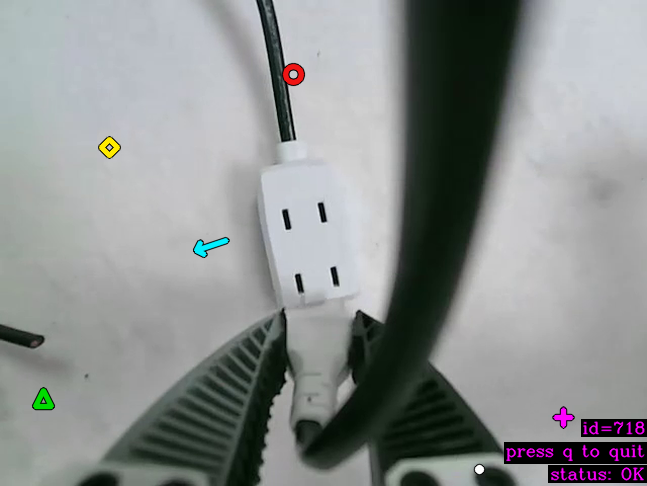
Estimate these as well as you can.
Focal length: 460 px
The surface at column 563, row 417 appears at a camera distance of 17.7 cm.
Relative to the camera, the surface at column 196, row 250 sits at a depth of 17.3 cm.
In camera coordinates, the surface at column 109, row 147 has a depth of 16.6 cm.
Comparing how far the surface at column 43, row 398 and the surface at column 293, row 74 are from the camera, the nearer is the surface at column 293, row 74.
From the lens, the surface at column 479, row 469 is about 7.7 cm away.
